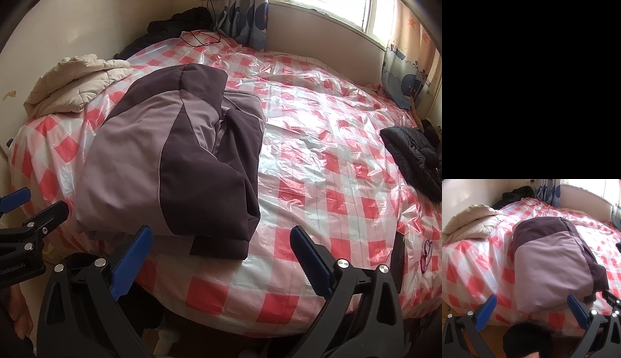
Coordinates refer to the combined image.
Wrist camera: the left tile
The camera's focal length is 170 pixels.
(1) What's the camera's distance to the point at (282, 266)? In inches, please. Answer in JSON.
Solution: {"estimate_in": 8.8}
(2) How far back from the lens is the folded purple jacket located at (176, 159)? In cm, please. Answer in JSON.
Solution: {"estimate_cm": 15.6}
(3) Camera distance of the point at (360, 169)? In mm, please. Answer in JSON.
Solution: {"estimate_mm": 349}
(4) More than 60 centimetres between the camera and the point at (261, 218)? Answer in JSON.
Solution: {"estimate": false}
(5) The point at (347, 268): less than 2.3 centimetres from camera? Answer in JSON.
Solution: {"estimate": false}
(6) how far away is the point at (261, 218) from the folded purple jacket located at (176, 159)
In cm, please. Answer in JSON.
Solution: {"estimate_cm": 18.5}
